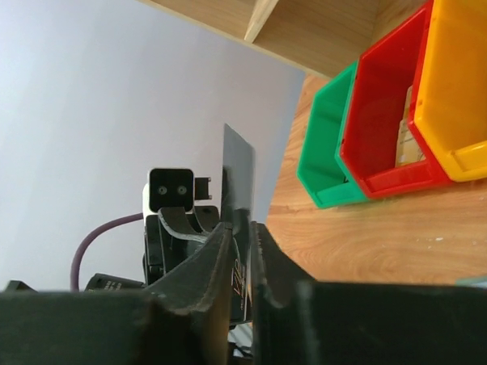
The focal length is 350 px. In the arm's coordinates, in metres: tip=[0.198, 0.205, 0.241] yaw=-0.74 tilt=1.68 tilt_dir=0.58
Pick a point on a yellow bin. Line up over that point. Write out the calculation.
Yellow bin: pixel (476, 26)
Going straight down, the gripper lands: right of the picture
Error right in the picture: about 0.128 m, ignoring height (the point only appears left of the landing spot because of the viewpoint)
Error up in the picture: about 0.244 m
Picture right, in the arm's axes = (cos(yaw), sin(yaw)) = (cos(-0.74), sin(-0.74)) = (0.738, -0.674)
Picture up, in the arm's axes = (-sin(yaw), cos(yaw)) = (0.674, 0.738)
Move = error right * picture right + error up * picture up = 0.128 * (0.738, -0.674) + 0.244 * (0.674, 0.738) = (0.259, 0.094) m
Goal = tip + move = (0.198, 0.205) + (0.259, 0.094) = (0.457, 0.299) m
Length of the move = sqrt(0.259^2 + 0.094^2) = 0.276 m
Lined up before moving (within 0.02 m)? 0.276 >= 0.02, so no
